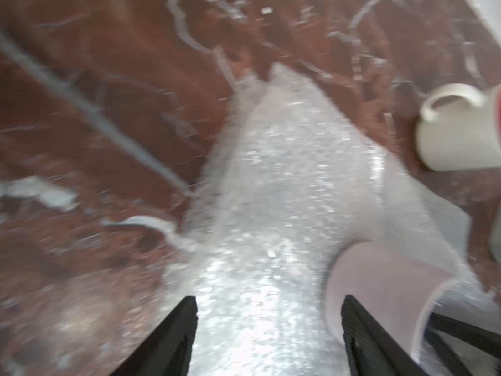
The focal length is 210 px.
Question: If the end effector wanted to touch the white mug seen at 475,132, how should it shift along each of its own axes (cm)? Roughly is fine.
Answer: 23 centimeters right, 3 centimeters up, 17 centimeters forward

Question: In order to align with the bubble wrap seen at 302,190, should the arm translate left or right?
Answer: Right

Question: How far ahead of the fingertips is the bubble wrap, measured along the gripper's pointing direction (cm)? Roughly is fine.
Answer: Around 12 centimeters

